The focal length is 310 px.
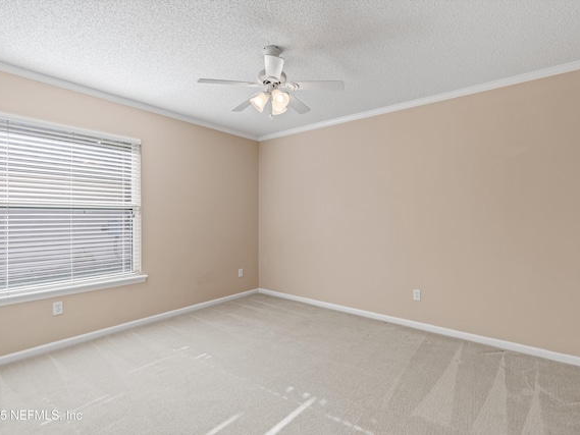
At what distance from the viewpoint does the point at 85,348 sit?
2879 millimetres

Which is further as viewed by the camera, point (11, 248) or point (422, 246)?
point (422, 246)

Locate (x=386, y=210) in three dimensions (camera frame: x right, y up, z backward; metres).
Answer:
(1.13, 0.08, -3.58)

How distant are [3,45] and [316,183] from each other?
127 inches

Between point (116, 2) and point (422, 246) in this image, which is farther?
point (422, 246)

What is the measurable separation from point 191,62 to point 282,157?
7.32ft

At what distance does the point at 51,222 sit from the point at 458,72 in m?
3.91

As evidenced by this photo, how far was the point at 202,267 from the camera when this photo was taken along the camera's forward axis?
4.14 m

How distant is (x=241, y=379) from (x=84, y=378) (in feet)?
3.89

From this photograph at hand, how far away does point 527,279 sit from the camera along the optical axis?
8.85 ft

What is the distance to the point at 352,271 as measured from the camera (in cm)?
389

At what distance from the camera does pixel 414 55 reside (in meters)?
2.39

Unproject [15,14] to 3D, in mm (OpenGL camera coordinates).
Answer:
(-1708, 1265, -1958)

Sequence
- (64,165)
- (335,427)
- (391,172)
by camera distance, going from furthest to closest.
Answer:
(391,172) → (64,165) → (335,427)

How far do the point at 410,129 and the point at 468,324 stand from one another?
2.11 metres

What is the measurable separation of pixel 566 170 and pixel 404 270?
169cm

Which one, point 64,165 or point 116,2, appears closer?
point 116,2

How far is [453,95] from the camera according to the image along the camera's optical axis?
3076 mm

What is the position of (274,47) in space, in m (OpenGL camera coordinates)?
(-0.11, 1.24, -2.26)

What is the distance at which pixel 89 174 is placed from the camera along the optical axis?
3.14 m

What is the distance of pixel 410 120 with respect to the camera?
339cm

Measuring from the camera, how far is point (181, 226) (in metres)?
3.92

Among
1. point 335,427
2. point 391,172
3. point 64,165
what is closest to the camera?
point 335,427
